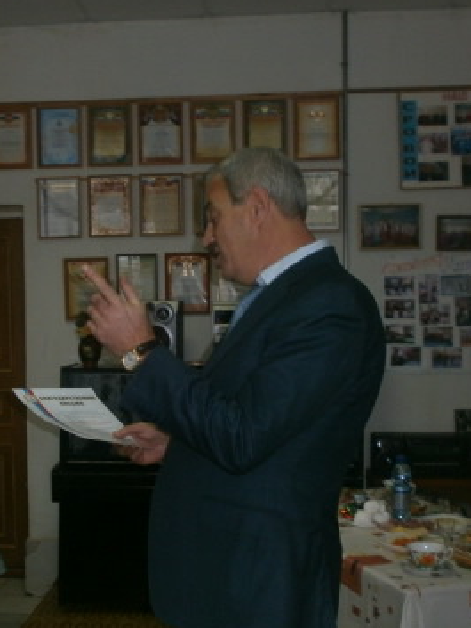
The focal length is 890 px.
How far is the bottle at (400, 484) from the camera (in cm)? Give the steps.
Opposite edges: (402, 455), (402, 522)
True size ≈ 21.5 cm
Size in the image = 522 − 455 = 67 px
Depth = focal length × true size ÷ size in the image = 890 × 21.5 ÷ 67 = 285.6 cm
